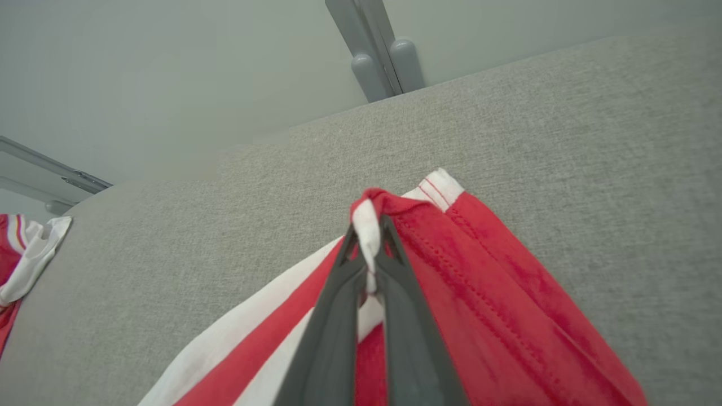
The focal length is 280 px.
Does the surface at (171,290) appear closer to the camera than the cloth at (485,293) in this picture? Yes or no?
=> No
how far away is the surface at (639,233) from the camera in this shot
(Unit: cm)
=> Roughly 10.7 centimeters
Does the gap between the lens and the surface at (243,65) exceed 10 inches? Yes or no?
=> Yes
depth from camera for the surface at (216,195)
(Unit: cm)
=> Roughly 22.9 centimeters
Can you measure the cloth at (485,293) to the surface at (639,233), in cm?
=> Roughly 6.8 centimeters
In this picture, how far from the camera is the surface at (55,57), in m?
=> Roughly 0.492 meters
